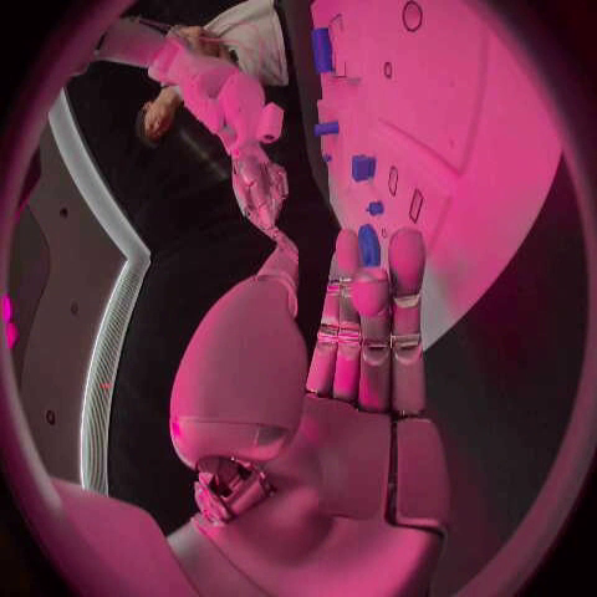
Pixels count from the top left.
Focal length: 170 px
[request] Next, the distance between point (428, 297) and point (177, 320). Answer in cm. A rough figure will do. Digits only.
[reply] 112
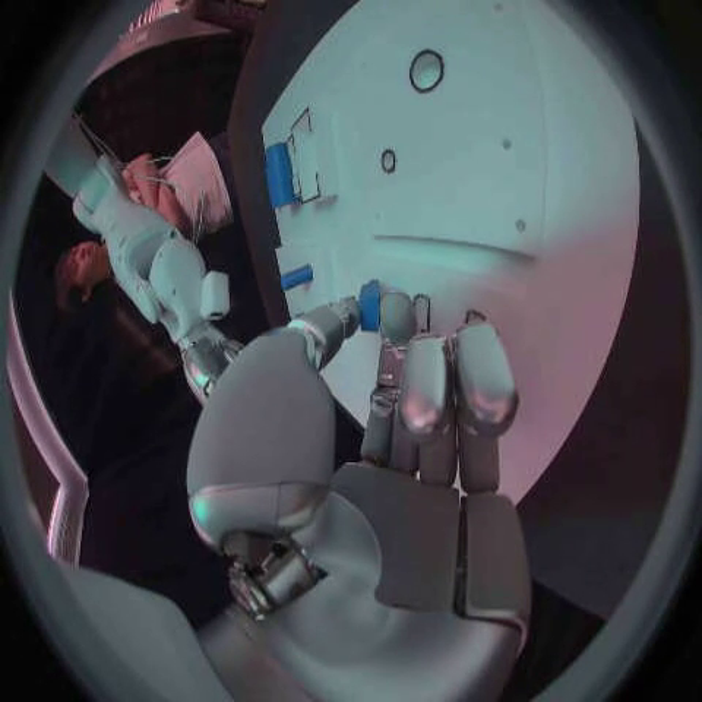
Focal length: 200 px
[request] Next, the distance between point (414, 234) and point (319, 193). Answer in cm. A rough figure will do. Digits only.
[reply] 9
